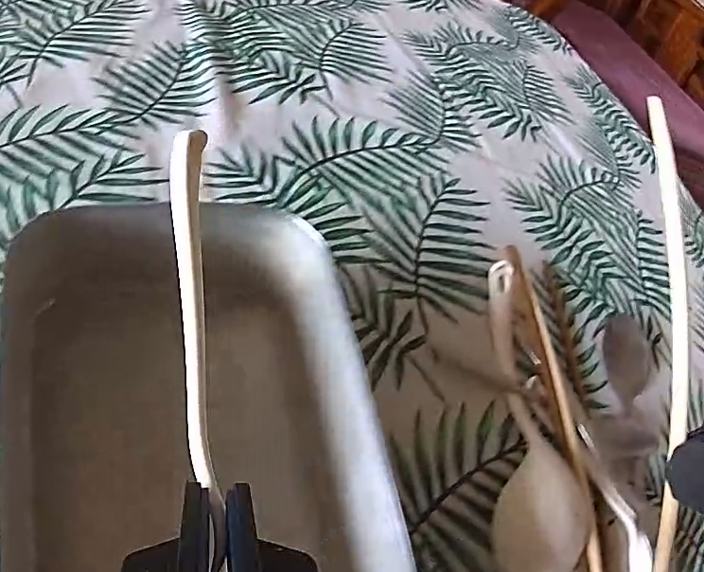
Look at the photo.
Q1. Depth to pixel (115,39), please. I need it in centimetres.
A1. 37.5 centimetres.

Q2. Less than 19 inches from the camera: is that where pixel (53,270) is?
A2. Yes.

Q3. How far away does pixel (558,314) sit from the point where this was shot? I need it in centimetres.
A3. 34.5 centimetres.

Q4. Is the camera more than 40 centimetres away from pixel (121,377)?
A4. No.

